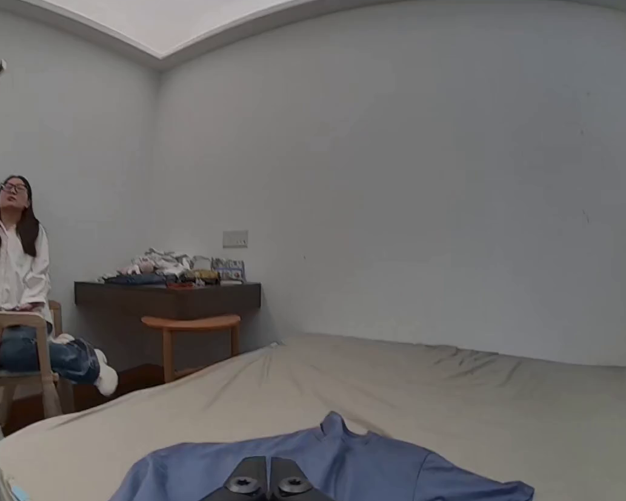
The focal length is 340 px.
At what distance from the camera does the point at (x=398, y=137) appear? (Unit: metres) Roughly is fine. 1.6
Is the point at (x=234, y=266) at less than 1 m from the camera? nope
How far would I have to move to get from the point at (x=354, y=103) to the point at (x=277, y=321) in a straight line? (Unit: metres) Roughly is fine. 1.2
